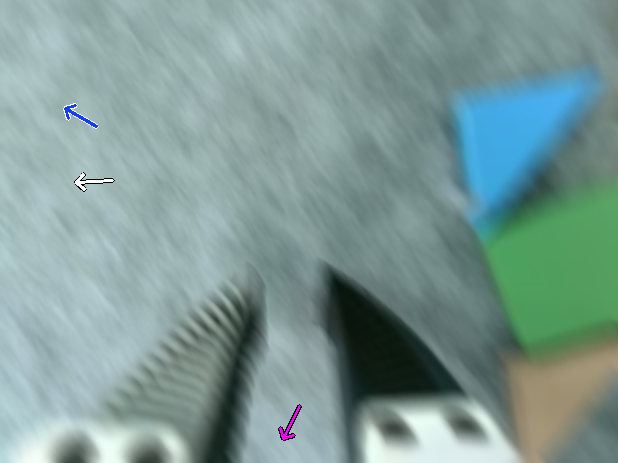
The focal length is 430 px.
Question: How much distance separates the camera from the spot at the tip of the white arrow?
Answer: 0.128 m, roughly.

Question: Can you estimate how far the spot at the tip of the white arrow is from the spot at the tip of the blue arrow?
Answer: Close to 0.021 m.

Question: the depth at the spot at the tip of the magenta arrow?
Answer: 0.136 m.

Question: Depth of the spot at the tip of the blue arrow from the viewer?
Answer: About 0.124 m from the camera.

